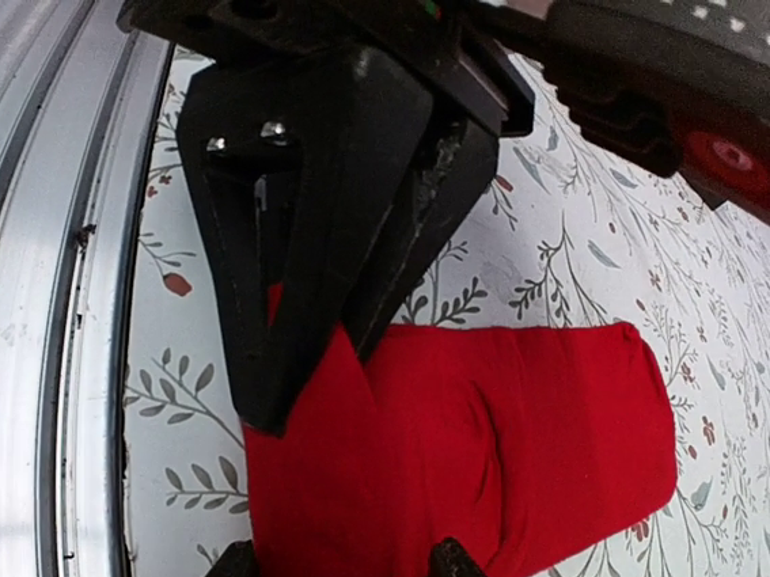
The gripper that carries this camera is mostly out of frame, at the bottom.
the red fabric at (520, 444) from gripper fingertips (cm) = 7.4
